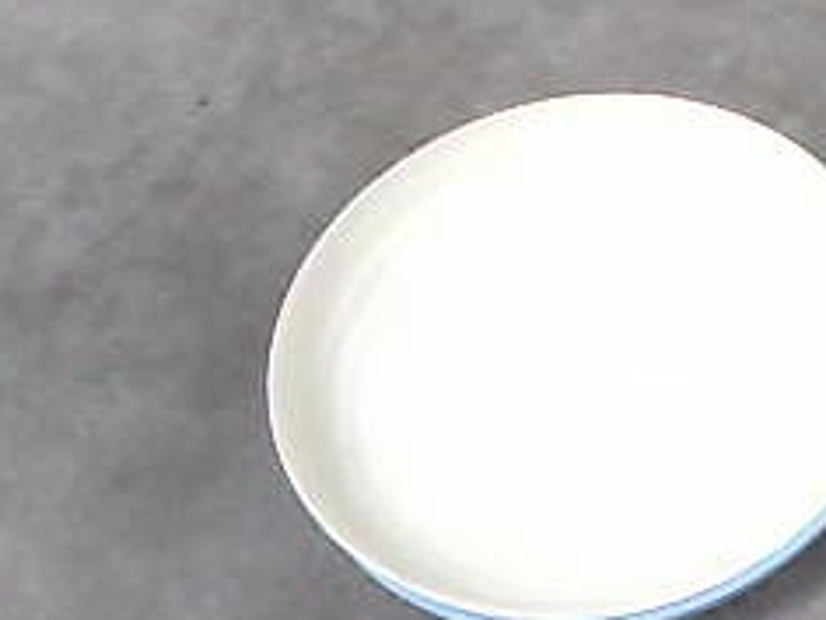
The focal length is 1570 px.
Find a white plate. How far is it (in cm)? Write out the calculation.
Location: (589, 362)
Opposite edges: (376, 575), (800, 151)
Apparent size = sqrt((800 - 376)^2 + (575 - 151)^2) = 600 px
True size ≈ 19.5 cm
Distance from the camera = focal length * true size / apparent size = 1570 * 19.5 / 600 = 51.0 cm
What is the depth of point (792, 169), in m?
0.518
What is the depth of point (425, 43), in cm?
63.6
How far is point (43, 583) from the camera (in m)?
0.534
